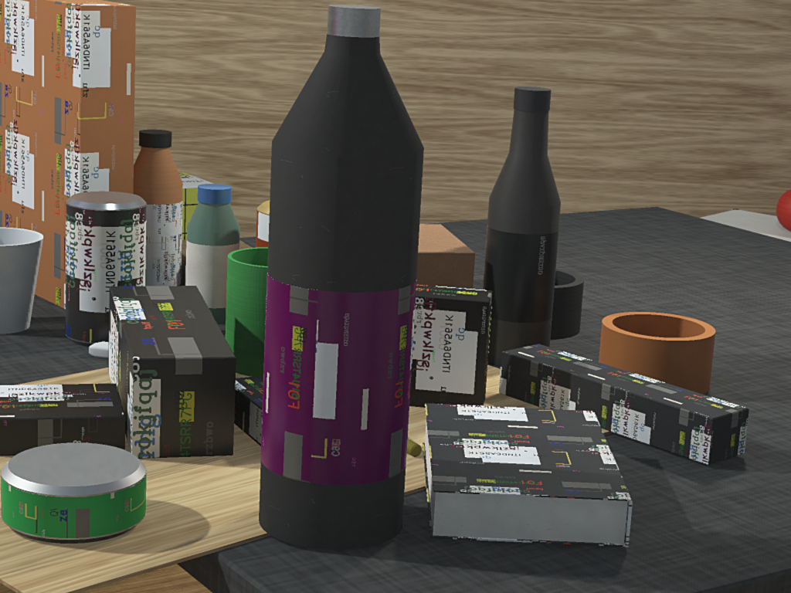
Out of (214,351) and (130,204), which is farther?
(130,204)

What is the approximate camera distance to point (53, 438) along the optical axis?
107.1 centimetres

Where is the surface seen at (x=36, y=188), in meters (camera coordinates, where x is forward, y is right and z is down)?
(1.477, -0.329, -0.100)

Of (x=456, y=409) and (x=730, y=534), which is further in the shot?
(x=456, y=409)

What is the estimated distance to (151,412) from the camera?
106.9 centimetres

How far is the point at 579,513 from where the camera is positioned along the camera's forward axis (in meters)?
0.966

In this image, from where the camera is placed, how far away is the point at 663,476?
1.102 meters

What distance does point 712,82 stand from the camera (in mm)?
3750

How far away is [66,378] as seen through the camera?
4.080 feet

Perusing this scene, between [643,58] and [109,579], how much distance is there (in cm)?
301.4

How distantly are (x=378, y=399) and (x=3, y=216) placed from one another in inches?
28.61

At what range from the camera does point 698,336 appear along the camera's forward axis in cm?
129.1

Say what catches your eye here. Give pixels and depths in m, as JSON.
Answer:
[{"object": "can", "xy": [100, 258], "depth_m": 1.320}, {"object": "bottle", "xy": [523, 232], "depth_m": 1.318}]

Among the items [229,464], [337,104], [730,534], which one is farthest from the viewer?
[229,464]

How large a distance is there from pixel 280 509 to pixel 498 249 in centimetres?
44.4

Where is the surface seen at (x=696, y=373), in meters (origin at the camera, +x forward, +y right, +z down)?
(1.288, 0.241, 0.062)

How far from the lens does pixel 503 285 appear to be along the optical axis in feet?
4.373

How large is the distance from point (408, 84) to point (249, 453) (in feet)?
8.707
